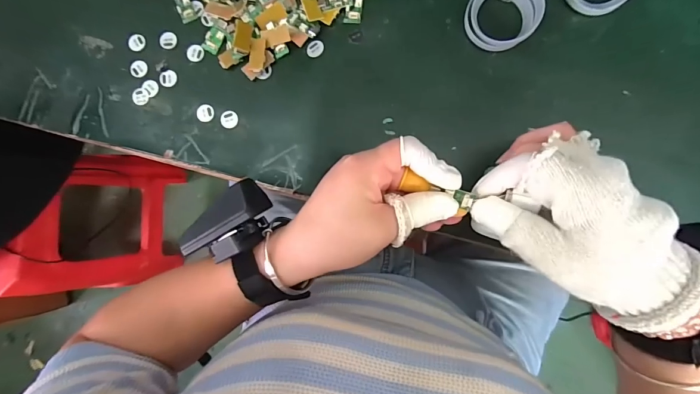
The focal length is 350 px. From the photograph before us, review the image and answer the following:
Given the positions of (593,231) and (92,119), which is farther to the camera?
(92,119)

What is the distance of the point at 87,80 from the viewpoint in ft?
1.197

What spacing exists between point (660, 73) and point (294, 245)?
35.8 centimetres

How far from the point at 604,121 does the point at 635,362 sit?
20.0 cm

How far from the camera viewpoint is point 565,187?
21.0 cm

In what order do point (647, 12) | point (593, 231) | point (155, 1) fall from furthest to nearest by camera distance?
1. point (155, 1)
2. point (647, 12)
3. point (593, 231)

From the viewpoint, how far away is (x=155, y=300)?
0.896 feet

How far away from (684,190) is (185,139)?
46.2 cm

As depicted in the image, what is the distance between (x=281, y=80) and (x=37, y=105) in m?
0.261

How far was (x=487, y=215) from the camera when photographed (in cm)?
24.0

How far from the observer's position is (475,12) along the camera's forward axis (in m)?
0.324

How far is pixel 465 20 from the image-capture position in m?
0.329

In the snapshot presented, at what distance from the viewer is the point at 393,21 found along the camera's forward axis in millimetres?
338

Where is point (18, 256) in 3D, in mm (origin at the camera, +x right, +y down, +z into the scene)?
(-635, 115, 673)

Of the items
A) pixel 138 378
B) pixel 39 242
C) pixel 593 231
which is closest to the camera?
pixel 593 231

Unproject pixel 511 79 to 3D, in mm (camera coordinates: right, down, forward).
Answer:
(151, -109, 328)

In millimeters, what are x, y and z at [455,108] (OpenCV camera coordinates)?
(100, -83, 331)

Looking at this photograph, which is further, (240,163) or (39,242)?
(39,242)

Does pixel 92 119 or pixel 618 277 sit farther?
pixel 92 119

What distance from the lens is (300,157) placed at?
1.084ft

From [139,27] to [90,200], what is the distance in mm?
946

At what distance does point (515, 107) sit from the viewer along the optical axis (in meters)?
0.328

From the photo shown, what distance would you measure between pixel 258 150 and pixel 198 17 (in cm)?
15.4
